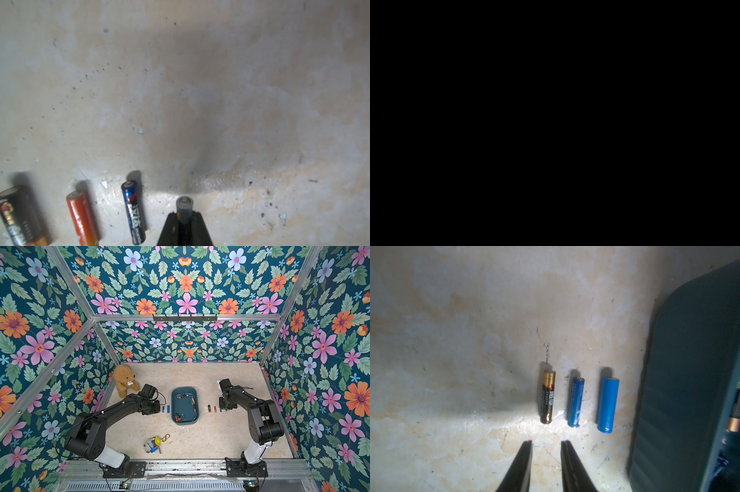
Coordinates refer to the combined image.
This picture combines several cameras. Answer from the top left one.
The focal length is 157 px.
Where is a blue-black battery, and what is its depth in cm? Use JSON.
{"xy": [134, 213], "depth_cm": 10.2}
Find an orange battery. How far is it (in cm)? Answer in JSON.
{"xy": [82, 222], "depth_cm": 10.2}
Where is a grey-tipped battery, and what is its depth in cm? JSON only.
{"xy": [183, 204], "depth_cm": 8.3}
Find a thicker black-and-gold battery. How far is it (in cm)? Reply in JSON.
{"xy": [20, 223], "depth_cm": 9.7}
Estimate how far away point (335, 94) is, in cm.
10.0
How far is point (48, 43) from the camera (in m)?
0.09
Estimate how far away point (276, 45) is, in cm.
9.2
